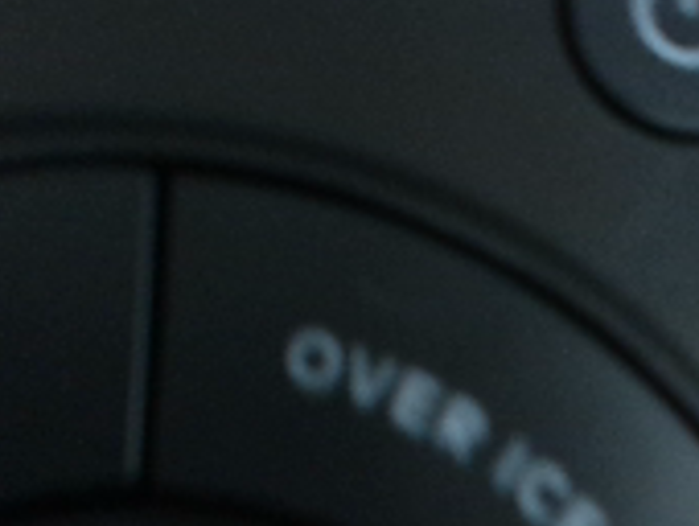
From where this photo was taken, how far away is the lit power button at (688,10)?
about 5.8 centimetres
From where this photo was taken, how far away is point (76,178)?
about 5.3 centimetres
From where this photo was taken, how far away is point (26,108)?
about 5.4 centimetres
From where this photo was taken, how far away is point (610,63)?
about 5.7 centimetres
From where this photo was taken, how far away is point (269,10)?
about 5.6 centimetres
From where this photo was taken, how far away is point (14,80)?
about 5.4 centimetres
